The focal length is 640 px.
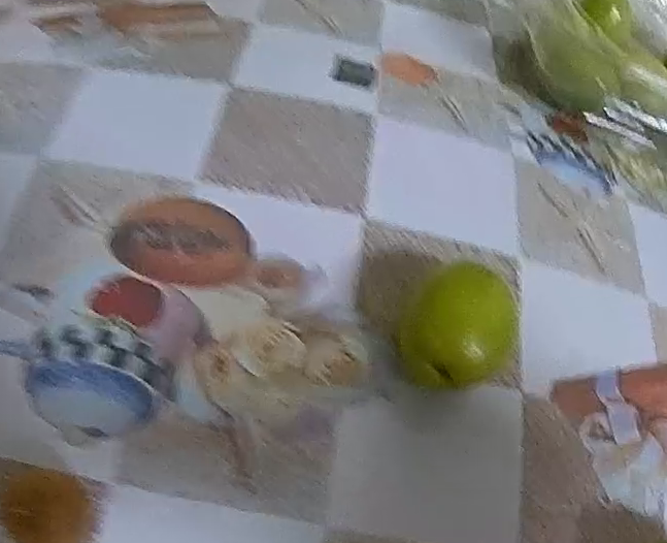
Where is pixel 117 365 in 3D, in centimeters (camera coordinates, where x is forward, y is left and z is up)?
(19.6, 7.0, -2.9)

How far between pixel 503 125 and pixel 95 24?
213mm

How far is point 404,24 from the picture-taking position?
0.350 m

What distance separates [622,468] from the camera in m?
0.214

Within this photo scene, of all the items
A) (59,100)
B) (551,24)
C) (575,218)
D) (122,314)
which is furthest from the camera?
(551,24)

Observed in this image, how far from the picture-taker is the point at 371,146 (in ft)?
0.911

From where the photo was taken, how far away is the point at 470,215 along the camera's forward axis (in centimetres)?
26.7

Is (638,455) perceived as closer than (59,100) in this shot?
Yes

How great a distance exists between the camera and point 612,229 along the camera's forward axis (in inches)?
11.23

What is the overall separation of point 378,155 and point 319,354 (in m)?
0.104

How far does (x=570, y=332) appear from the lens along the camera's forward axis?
0.244m

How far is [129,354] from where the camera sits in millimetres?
199

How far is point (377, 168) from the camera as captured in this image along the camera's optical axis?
0.270m

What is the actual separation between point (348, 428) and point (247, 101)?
157 millimetres

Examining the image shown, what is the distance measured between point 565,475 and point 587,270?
0.317 feet

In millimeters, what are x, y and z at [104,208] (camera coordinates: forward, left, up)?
(231, 86, 27)

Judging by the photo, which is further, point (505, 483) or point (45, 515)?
point (505, 483)

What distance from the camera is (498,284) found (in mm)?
209

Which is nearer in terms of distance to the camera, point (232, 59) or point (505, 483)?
point (505, 483)

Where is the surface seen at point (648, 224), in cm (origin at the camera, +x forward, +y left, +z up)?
(29.6, -16.0, 3.1)

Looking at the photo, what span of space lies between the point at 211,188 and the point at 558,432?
160 mm

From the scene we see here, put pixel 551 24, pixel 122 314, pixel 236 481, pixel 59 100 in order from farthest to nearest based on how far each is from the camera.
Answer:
1. pixel 551 24
2. pixel 59 100
3. pixel 122 314
4. pixel 236 481

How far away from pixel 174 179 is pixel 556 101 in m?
0.214
